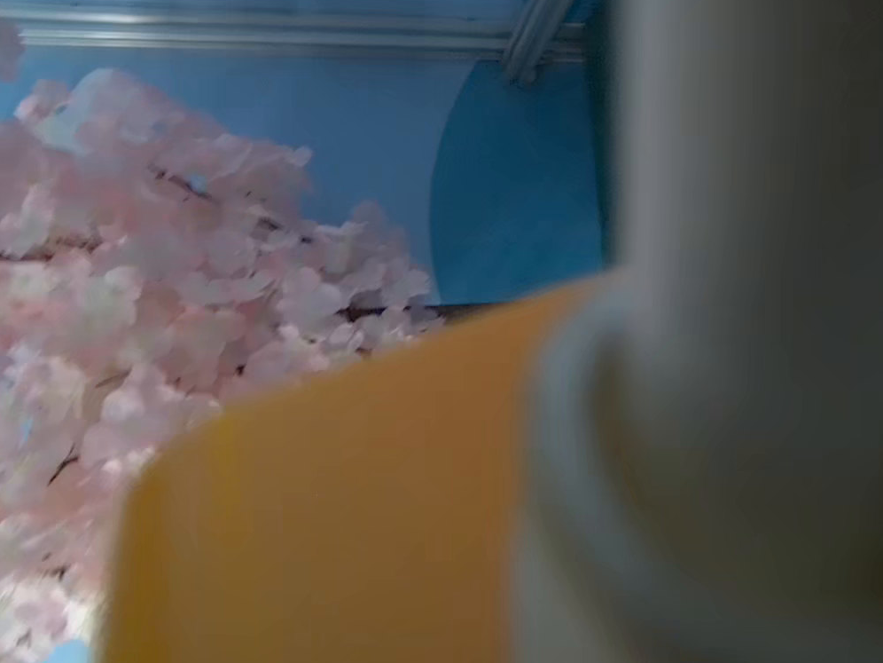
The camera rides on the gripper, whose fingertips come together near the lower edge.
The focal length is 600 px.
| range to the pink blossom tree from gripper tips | 16.1 in |
